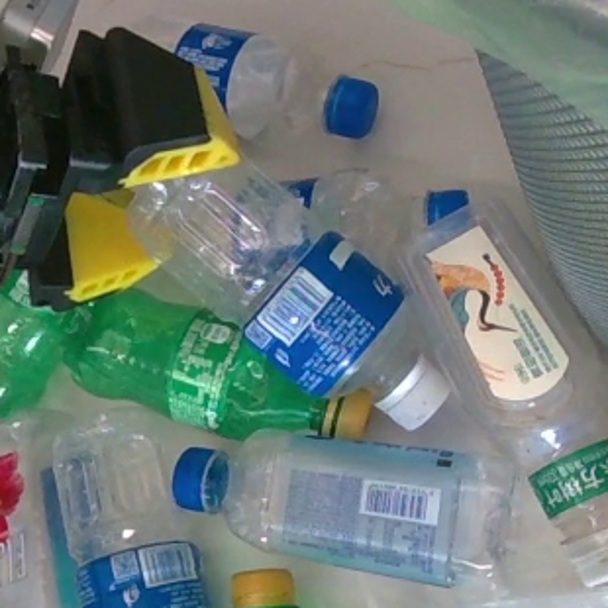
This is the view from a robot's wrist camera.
Test: the blue label at (334, 303) width greater than 2.8cm?
A. Yes B. No
A
the blue cap at (352, 104), width
A. 2.7cm B. 6.0cm C. 4.0cm
A
Of the green bottle at (161, 355) and the blue label at (334, 303), which lies nearer to the camera?
A. the green bottle B. the blue label
B
